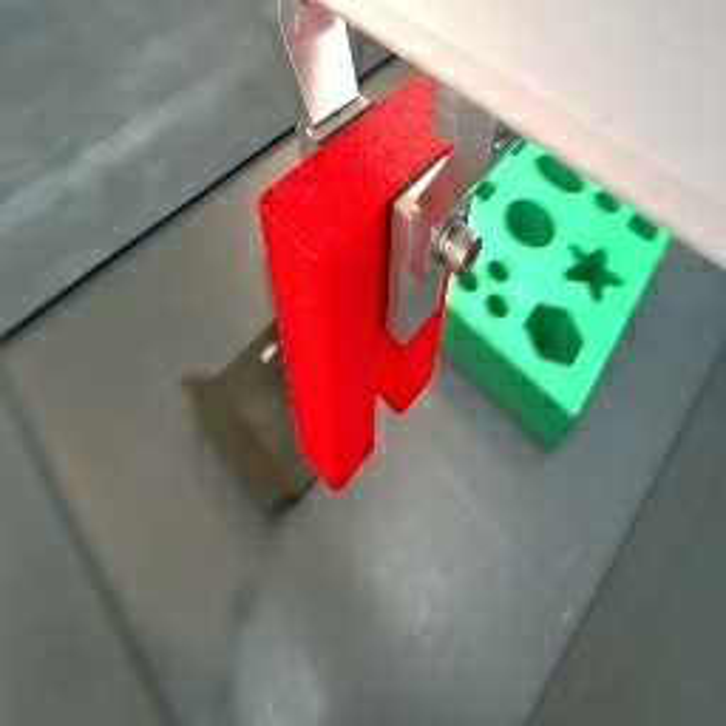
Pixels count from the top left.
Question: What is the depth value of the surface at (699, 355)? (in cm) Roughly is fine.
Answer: 44 centimetres.

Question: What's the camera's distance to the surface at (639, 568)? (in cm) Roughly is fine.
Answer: 34 centimetres.

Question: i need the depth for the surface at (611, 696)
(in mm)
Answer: 294 millimetres.

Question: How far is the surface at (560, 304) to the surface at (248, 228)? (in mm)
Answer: 329 millimetres.

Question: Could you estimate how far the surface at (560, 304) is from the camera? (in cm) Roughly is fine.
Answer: 40 centimetres.

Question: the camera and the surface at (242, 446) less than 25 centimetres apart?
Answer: No.

